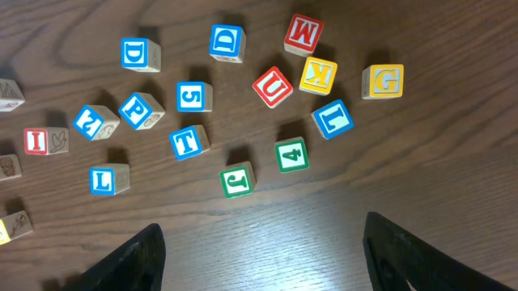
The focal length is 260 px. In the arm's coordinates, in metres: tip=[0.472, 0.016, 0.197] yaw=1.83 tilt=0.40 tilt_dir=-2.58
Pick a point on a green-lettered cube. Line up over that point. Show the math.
Green-lettered cube: pixel (290, 148)
Spot straight below the gripper: (278, 170)
Offset right in the image ≈ 0.011 m
Offset up in the image ≈ 0.023 m
Image right, in the arm's axes = (cos(yaw), sin(yaw)) = (cos(1.83), sin(1.83)) = (-0.256, 0.967)
Image up, in the arm's axes = (-sin(yaw), cos(yaw)) = (-0.967, -0.256)
Move = offset right × image right + offset up × image up = 0.011 × (-0.256, 0.967) + 0.023 × (-0.967, -0.256) = (-0.025, 0.005) m
New position = tip + move = (0.472, 0.016) + (-0.025, 0.005) = (0.447, 0.021) m
Distance to move = √((-0.025)² + 0.005²) = 0.025 m
Already lined up (within 0.02 m)? 0.025 ≥ 0.02, so no
